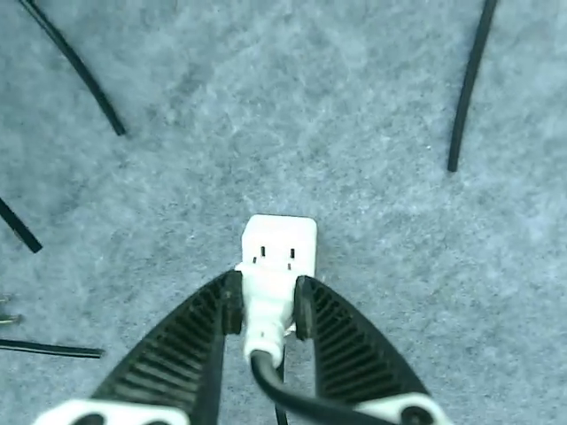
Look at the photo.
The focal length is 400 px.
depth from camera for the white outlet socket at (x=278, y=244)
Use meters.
0.151 meters.

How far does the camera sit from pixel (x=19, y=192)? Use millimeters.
178 millimeters.

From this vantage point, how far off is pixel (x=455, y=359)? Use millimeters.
200 millimeters.

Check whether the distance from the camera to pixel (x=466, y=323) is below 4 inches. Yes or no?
No.

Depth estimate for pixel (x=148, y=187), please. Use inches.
6.8 inches.

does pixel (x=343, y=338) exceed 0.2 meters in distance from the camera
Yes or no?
No.

